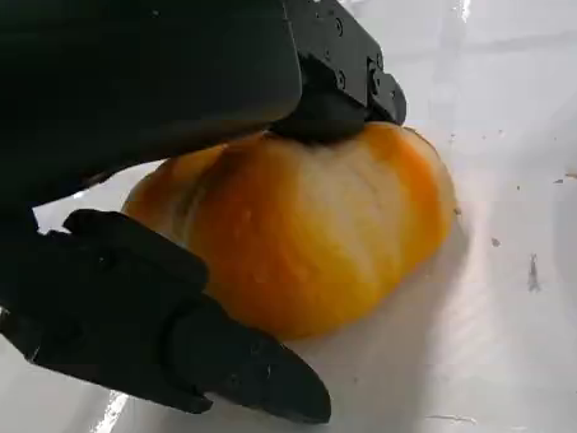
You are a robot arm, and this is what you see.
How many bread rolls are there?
There is one bread roll.
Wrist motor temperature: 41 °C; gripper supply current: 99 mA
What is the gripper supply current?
The gripper supply current is 99 mA.
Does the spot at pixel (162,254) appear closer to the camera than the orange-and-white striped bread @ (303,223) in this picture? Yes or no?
Yes
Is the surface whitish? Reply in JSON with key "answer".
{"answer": "yes"}
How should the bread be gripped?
Hold it gently, because squeezing too hard could crush it.
